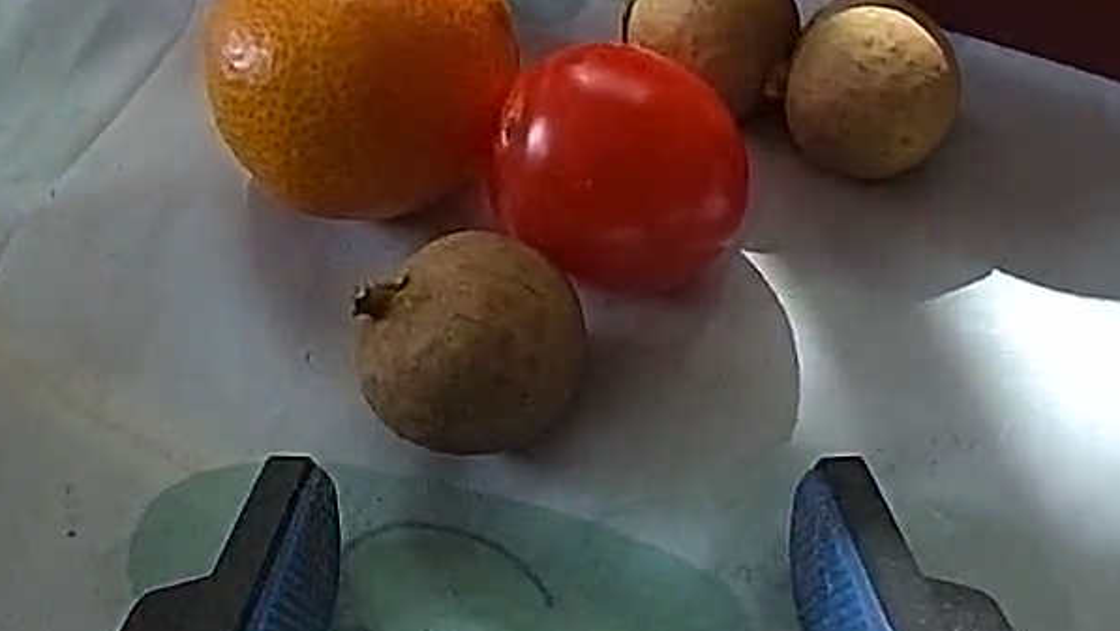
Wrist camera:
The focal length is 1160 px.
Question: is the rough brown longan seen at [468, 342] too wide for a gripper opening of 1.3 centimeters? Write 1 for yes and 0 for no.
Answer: 1

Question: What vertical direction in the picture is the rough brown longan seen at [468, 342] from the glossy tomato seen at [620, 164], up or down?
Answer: down

